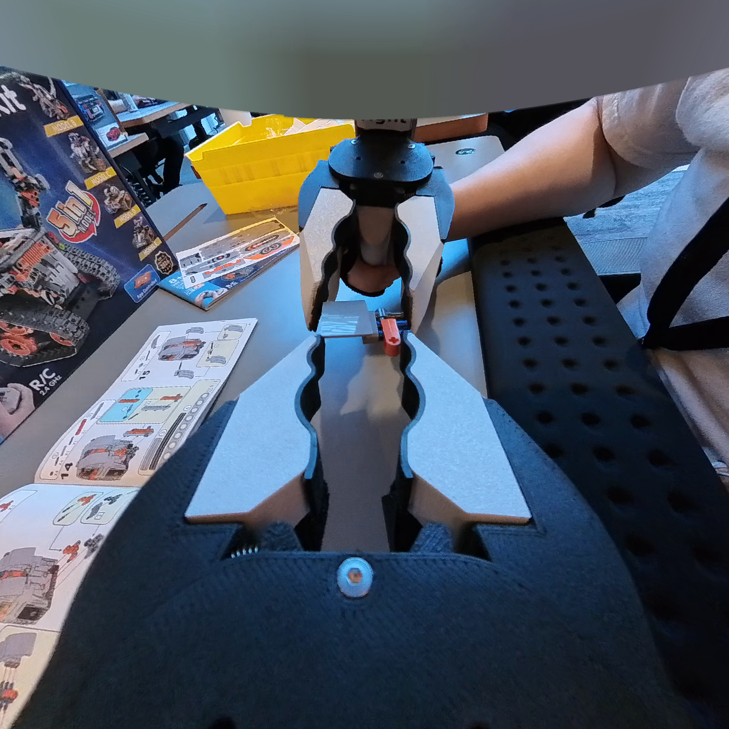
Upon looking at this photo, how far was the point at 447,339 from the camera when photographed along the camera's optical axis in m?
0.267

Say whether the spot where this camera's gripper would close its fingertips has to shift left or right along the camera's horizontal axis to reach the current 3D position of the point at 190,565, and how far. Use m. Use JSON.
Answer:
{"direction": "left", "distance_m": 0.031}

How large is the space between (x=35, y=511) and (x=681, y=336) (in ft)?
1.398

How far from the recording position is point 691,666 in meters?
0.111

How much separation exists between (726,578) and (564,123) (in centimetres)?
37.1

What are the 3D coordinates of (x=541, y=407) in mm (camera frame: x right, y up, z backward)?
(108, -26, -188)

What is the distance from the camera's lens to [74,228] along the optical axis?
321 millimetres

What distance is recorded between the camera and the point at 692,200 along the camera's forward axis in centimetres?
18.6

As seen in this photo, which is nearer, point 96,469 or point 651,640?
point 651,640

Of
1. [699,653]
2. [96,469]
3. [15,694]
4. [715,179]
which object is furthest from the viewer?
[96,469]

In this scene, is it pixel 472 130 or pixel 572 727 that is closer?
pixel 572 727

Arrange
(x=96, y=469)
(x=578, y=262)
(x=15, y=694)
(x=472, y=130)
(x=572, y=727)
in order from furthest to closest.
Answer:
1. (x=472, y=130)
2. (x=578, y=262)
3. (x=96, y=469)
4. (x=15, y=694)
5. (x=572, y=727)

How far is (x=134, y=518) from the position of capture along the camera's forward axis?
0.206 feet

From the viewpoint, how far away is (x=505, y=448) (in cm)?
7.7

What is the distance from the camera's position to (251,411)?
0.089 m

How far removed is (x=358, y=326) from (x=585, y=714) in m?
0.131

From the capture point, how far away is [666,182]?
1.718 meters

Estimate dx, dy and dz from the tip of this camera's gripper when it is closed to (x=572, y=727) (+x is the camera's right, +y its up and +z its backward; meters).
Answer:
(0.026, -0.058, 0.116)

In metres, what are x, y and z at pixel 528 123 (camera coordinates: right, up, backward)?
(0.449, 0.658, -0.836)

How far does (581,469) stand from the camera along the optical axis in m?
0.161

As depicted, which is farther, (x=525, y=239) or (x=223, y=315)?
(x=223, y=315)

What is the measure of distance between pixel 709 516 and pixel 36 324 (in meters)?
0.508

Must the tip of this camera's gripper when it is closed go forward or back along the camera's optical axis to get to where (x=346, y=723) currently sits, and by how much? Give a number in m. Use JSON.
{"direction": "back", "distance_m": 0.116}

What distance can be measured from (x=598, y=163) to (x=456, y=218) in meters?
0.140

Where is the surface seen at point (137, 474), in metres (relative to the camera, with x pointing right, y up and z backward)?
(-0.164, -0.080, -0.221)

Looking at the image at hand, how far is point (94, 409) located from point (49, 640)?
0.576ft

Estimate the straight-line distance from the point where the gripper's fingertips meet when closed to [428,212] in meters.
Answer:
0.100
